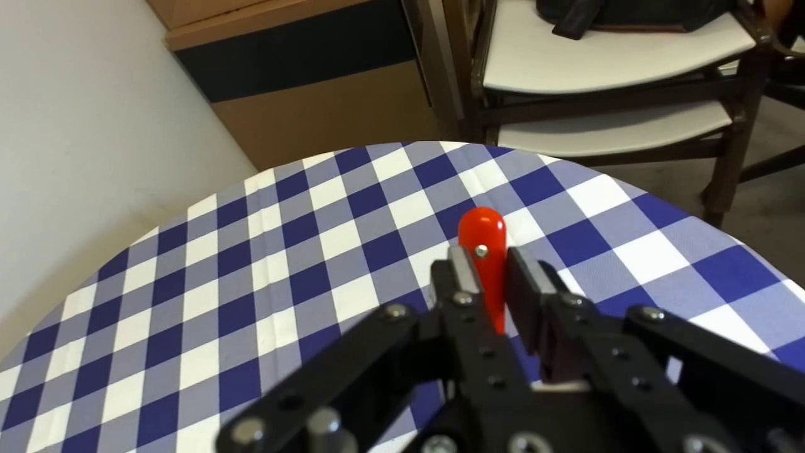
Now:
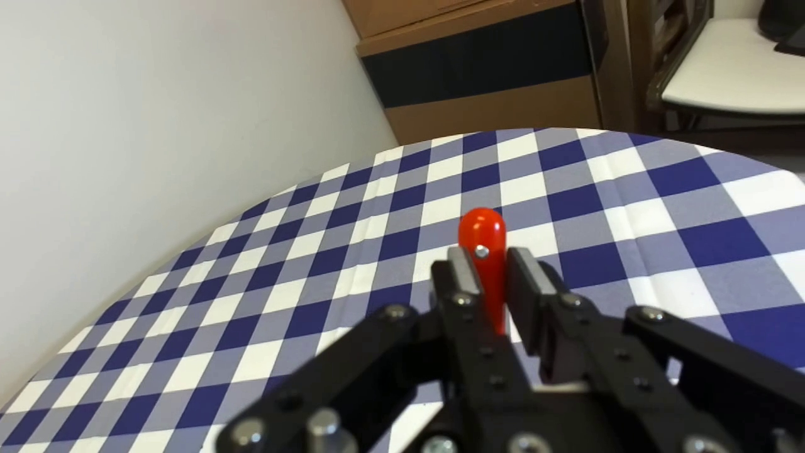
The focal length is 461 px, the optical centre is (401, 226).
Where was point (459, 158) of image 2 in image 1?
[338, 180]
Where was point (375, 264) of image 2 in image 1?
[292, 310]
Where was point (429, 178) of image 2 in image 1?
[315, 206]
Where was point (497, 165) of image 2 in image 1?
[379, 186]
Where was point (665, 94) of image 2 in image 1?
[485, 82]
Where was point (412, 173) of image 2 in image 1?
[295, 201]
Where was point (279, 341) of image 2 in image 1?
[217, 414]
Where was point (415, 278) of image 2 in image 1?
[340, 315]
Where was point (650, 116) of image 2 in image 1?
[475, 101]
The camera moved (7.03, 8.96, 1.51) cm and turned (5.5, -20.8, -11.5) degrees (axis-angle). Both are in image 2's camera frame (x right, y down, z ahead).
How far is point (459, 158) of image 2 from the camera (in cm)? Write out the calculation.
Same point in image 1: (338, 180)
Lens distortion: small
Corrected for the turn = (338, 180) rotated by (-5.5, 20.8, 11.5) degrees = (513, 229)
Shift in y = 229 - 158 = 71 px
Pixels from centre = 229 - 226 = 3 px
Depth = (focal length * move down - pixels from centre * move ahead) / shift = (461 * 8.96 - 3 * 1.51) / 71 = (4130.56 - 4.53) / 71 = 4126.03 / 71 = 58.1 cm
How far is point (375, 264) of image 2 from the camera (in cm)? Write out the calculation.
Same point in image 1: (292, 310)
Lens distortion: small
Corrected for the turn = (292, 310) rotated by (-5.5, 20.8, 11.5) degrees = (441, 347)
Shift in y = 347 - 264 = 83 px
Pixels from centre = 347 - 226 = 121 px
Depth = (focal length * move down - pixels from centre * move ahead) / shift = (461 * 8.96 - 121 * 1.51) / 83 = (4130.56 - 182.71) / 83 = 3947.85 / 83 = 47.6 cm
